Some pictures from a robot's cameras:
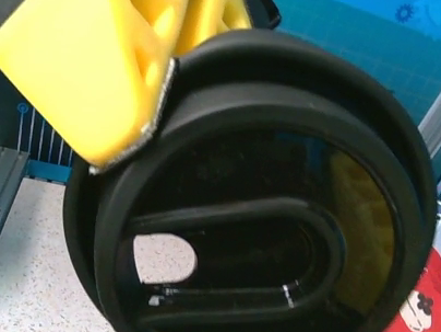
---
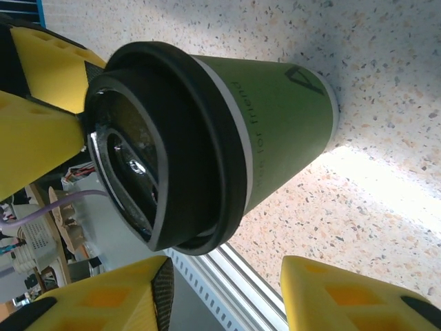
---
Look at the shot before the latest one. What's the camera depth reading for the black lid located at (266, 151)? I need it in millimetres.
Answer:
85 mm.
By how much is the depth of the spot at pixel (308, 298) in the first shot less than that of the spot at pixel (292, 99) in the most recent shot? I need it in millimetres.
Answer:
25 mm.
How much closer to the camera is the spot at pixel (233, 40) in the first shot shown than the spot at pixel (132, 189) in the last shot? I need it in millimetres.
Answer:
26 mm.
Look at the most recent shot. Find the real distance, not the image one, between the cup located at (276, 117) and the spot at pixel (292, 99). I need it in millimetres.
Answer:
20 mm.
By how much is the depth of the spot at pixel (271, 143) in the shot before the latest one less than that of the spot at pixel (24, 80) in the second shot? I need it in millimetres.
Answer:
77 mm.
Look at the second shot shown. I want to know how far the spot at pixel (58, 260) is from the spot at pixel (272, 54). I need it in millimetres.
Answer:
1650 mm.
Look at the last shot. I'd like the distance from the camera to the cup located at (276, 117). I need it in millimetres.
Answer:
105 mm.
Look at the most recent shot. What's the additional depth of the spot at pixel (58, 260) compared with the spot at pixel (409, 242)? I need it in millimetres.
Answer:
1281 mm.
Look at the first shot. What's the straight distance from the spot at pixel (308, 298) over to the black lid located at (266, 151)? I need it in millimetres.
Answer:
35 mm.
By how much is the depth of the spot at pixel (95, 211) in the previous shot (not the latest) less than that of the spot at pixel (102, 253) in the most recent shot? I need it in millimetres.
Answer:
649 mm.
